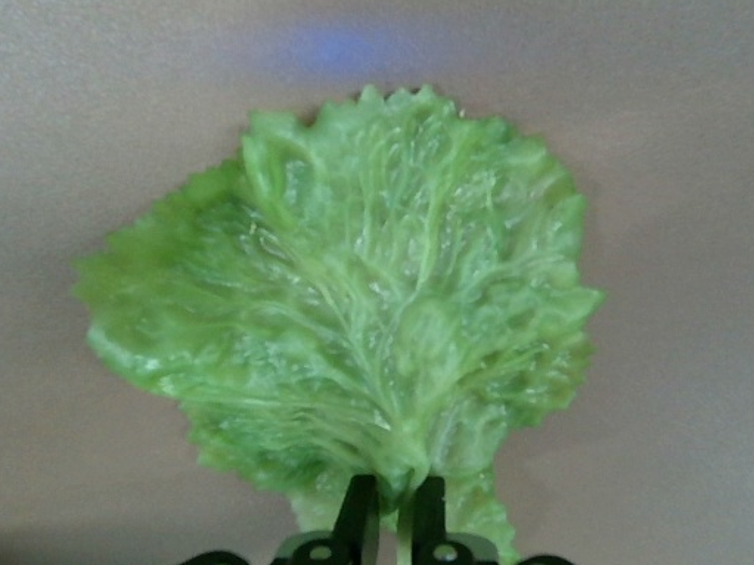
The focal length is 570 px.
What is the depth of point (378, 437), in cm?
14.5
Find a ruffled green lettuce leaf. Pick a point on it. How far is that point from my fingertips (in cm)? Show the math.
Where the fingertips would meet: pixel (399, 512), depth ≈ 16.4 cm
Ruffled green lettuce leaf: pixel (353, 319), depth ≈ 13.7 cm
Ahead = object depth − fingertip depth = 13.7 − 16.4 = -2.7 cm
Right of the fingertips ≈ -0.9 cm
Down from the fingertips ≈ -5.6 cm
Total distance = √(ahead² + right² + down²) = √((-2.7)² + (-0.9)² + (-5.6)²) = 6.3 cm
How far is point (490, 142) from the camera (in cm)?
13.1
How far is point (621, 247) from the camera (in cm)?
15.2
